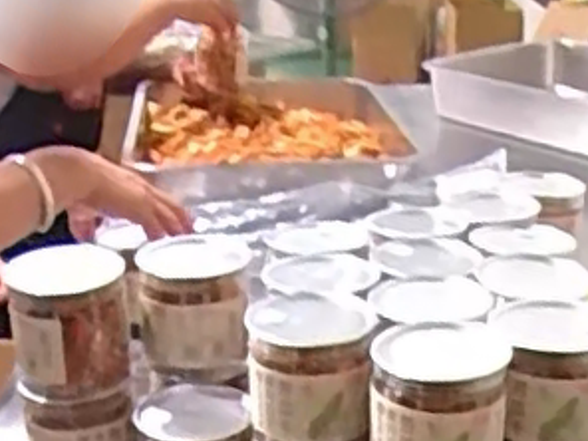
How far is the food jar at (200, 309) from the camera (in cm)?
88.7
